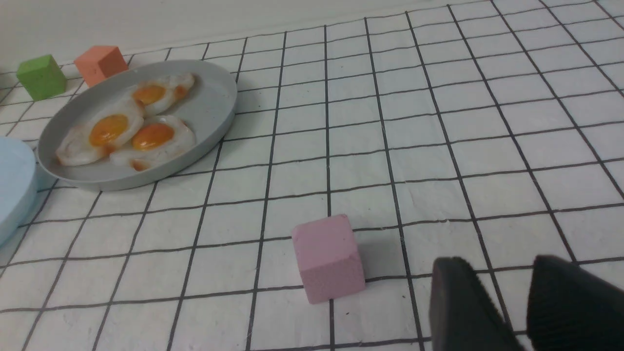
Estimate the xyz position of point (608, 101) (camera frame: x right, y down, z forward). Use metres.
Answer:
(0.232, -0.067, 0.358)

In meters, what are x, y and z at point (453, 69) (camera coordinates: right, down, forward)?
(0.127, -0.110, 0.427)

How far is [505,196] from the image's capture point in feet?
0.998

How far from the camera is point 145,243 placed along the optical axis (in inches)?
12.73

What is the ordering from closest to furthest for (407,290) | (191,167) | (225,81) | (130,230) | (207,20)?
(407,290)
(130,230)
(191,167)
(225,81)
(207,20)

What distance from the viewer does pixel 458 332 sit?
0.082 m

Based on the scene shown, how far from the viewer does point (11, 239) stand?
35.0cm

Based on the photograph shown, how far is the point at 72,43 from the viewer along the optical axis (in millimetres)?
570

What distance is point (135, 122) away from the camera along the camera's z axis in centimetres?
42.1

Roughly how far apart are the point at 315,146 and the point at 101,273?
187 millimetres

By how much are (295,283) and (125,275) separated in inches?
4.79

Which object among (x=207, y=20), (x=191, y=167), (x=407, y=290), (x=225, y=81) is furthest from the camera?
(x=207, y=20)

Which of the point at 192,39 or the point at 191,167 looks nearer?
the point at 191,167

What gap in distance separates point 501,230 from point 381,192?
85mm

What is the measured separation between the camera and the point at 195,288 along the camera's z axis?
0.288 metres

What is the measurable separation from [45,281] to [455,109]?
344 millimetres

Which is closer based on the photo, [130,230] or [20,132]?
[130,230]

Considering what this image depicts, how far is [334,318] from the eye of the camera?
258mm

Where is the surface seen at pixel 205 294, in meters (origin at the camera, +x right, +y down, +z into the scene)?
(-0.074, 0.071, 0.284)

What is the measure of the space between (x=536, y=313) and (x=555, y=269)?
0.052 ft

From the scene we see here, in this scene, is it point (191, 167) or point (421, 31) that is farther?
point (421, 31)

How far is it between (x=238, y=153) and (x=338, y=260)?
7.01 inches

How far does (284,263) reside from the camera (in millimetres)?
292
